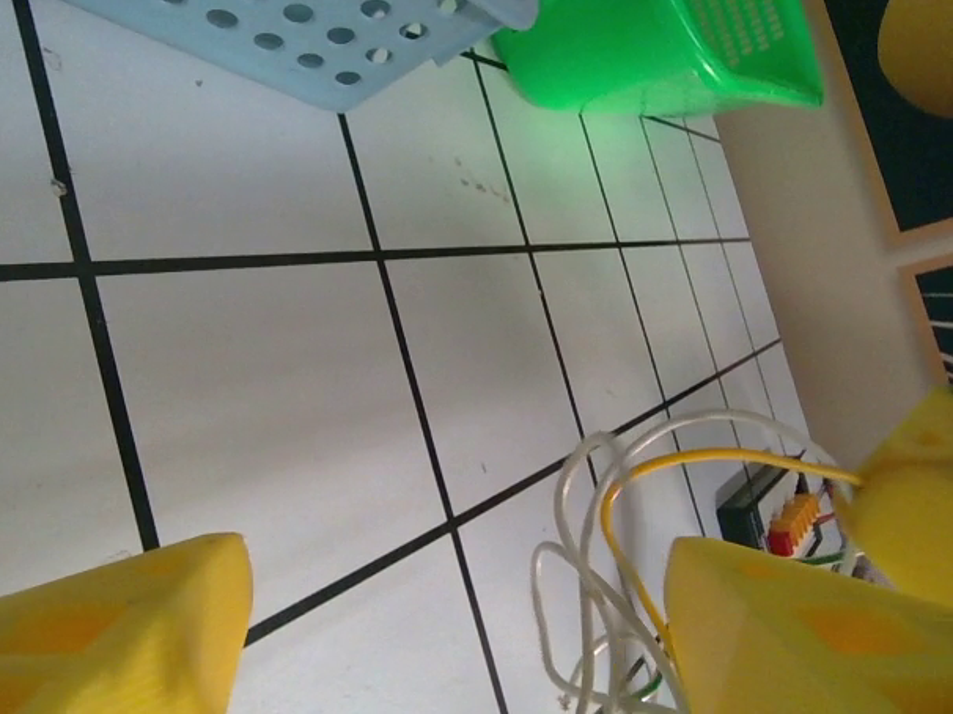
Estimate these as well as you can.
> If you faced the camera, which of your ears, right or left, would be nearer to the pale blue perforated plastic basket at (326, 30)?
right
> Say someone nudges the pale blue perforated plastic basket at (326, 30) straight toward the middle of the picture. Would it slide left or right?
right
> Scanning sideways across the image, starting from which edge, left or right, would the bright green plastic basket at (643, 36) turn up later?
left
